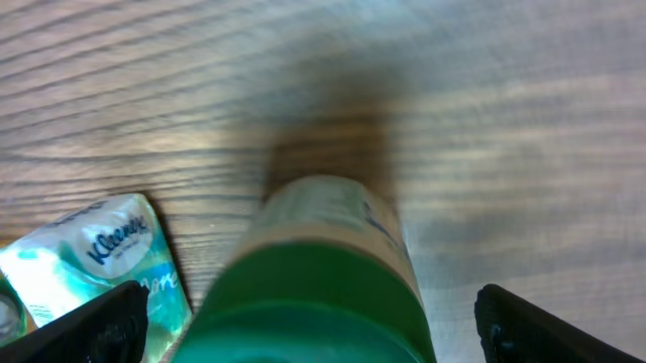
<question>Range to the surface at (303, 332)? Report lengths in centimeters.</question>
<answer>about 6.5cm</answer>
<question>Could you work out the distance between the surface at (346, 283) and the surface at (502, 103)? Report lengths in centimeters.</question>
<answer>about 10.0cm</answer>
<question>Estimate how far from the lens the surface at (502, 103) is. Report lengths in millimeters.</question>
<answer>about 129mm</answer>
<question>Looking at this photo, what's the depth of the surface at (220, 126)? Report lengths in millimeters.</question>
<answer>about 141mm</answer>
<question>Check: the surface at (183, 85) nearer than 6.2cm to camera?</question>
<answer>no</answer>
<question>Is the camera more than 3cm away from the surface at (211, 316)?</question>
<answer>yes</answer>
